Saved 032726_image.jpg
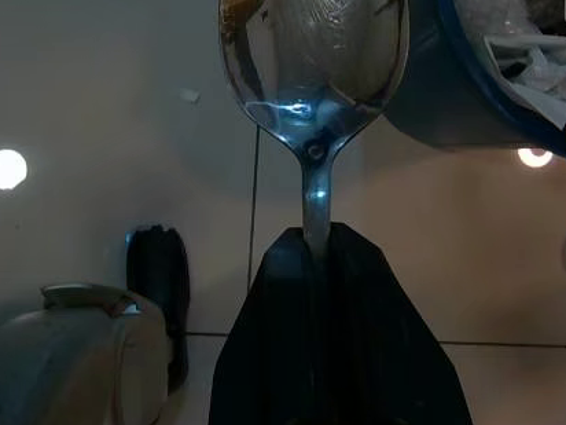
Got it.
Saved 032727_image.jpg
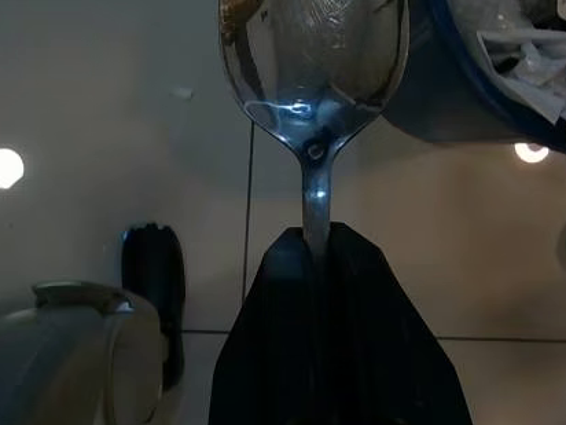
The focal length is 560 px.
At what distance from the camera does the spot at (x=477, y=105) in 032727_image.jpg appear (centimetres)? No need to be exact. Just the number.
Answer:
39
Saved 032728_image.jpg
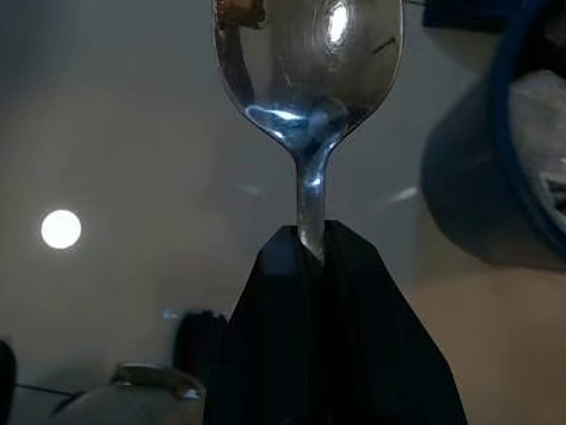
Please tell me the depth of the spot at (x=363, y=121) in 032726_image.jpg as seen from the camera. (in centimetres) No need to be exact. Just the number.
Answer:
12
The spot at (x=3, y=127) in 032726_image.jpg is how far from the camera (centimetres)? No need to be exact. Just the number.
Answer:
59
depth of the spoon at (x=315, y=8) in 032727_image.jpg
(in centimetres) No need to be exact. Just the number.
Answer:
11
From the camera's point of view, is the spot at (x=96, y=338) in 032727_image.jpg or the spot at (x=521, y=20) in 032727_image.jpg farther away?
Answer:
spot at (x=521, y=20) in 032727_image.jpg
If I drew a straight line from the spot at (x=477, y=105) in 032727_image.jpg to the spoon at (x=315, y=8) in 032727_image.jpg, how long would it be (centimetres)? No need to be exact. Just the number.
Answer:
31
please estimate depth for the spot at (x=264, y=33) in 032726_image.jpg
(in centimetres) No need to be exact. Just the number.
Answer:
12
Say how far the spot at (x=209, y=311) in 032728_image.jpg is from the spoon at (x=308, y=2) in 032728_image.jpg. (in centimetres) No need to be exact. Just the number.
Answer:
55
